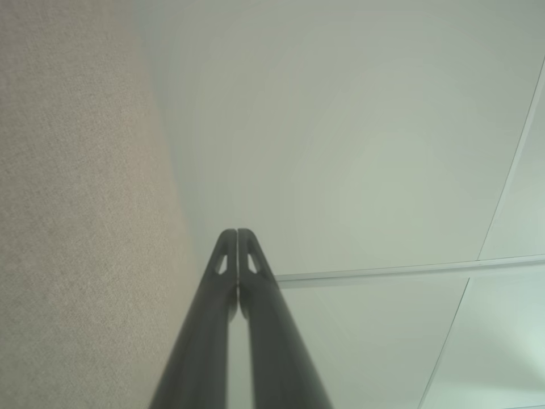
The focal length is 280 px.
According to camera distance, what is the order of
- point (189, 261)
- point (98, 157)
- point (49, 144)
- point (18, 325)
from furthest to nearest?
point (189, 261)
point (98, 157)
point (49, 144)
point (18, 325)

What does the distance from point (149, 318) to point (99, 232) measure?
0.123 meters

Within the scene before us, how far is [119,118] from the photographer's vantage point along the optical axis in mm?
271

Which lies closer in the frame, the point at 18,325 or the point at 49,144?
the point at 18,325

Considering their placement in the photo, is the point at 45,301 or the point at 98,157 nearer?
the point at 45,301

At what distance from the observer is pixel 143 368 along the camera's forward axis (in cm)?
27.5

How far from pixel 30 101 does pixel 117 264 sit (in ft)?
0.487

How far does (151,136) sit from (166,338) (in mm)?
257

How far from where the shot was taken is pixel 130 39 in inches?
12.84

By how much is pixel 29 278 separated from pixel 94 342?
0.274ft

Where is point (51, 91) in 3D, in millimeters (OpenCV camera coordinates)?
(-159, -82, 180)

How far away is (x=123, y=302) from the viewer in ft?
0.813

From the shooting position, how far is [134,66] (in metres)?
0.327

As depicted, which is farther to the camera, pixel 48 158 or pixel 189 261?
pixel 189 261

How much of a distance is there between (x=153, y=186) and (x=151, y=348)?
187 millimetres

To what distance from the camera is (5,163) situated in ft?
0.466

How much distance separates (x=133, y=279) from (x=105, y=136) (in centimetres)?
14.2

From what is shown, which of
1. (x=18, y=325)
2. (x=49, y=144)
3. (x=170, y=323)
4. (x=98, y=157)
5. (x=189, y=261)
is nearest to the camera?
(x=18, y=325)

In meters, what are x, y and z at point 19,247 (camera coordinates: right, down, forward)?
(-0.151, 0.026, 0.149)

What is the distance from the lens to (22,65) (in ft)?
0.516

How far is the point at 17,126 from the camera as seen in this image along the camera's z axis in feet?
0.496

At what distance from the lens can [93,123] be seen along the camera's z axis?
225 mm

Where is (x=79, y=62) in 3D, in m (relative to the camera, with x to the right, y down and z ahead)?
(-0.163, -0.120, 0.214)
